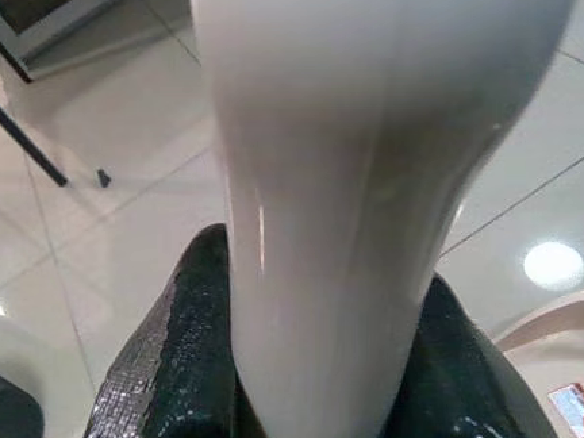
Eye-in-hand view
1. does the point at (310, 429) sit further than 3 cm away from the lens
Yes
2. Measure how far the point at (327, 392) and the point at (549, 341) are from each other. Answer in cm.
83.3 cm
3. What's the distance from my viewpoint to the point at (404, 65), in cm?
5.4 cm
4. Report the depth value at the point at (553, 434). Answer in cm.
6.0 cm
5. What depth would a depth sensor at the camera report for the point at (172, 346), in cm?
5.9 cm
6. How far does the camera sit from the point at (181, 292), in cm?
6.6 cm
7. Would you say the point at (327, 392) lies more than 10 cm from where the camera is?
No
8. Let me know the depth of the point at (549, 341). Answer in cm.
80.0 cm
